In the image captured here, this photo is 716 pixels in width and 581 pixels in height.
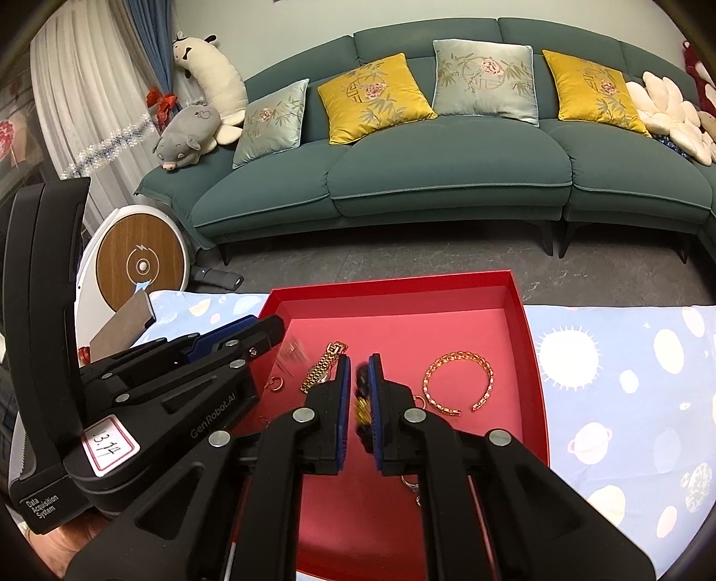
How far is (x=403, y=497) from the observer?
6.01 inches

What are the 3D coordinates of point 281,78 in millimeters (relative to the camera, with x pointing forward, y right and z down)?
(1120, -412, -1138)

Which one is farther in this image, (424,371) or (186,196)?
(186,196)

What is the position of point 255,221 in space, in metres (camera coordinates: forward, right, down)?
(0.916, -0.367, -0.245)

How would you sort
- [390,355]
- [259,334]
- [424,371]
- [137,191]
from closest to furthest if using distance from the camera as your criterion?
[259,334] → [424,371] → [390,355] → [137,191]

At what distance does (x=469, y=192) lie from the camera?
2.078 ft

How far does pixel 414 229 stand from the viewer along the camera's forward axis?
3.500 ft

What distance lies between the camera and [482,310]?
0.248m

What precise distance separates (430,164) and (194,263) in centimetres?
130.0

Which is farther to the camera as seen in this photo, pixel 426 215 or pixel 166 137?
pixel 166 137

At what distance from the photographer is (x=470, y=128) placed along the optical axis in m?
0.693

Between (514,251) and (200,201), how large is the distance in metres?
1.263

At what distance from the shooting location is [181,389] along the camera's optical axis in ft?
0.269

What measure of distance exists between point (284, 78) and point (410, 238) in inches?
43.54

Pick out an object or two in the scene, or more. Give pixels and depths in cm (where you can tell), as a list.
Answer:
- small gold earring [275,383]: 25.3 cm
- gold watch [322,366]: 24.8 cm
- gold bangle [458,384]
- blue planet-print cloth [627,402]
- red tray [530,357]: 16.1 cm

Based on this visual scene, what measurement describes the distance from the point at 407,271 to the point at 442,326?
2.205 feet

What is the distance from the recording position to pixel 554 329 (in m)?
0.208

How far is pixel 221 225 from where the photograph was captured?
976 millimetres
